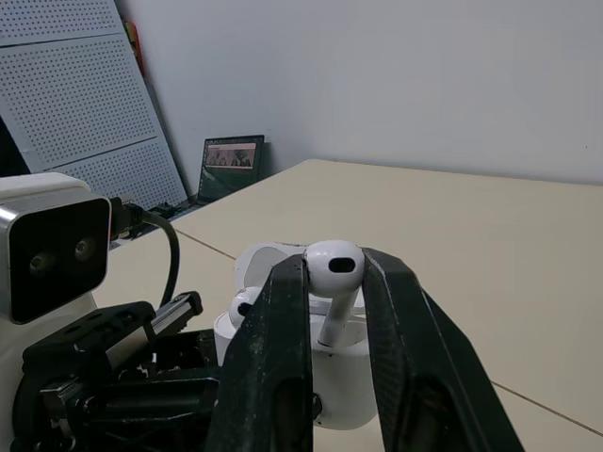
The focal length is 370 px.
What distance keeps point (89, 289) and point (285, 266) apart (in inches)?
3.67

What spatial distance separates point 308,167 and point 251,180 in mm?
198

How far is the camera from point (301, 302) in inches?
2.81

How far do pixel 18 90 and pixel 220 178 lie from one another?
0.557m

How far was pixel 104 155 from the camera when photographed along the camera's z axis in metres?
1.072

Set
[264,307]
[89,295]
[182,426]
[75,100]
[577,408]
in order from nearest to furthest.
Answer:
[264,307], [182,426], [89,295], [577,408], [75,100]

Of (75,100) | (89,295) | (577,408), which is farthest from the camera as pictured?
(75,100)

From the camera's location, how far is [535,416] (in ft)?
0.789

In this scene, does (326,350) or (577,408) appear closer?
(326,350)

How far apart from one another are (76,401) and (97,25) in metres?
1.205

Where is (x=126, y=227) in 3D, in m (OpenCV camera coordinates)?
(-0.077, 0.000, 0.163)

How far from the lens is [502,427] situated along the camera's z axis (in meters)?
0.055

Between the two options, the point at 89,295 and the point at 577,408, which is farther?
the point at 577,408

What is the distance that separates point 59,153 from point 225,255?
2.511 feet

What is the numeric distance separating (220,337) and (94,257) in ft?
0.183

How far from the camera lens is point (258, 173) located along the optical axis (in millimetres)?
967

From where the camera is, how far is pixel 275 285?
0.251 ft

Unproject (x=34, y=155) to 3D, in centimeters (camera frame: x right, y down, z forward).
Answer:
(-71.4, -19.4, 98.4)

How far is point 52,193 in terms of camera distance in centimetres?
12.6

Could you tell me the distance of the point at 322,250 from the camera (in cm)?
9.6

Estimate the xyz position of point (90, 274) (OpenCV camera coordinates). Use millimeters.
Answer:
(-78, 17, 137)

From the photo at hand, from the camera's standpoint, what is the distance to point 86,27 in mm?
1006

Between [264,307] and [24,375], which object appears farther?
[24,375]
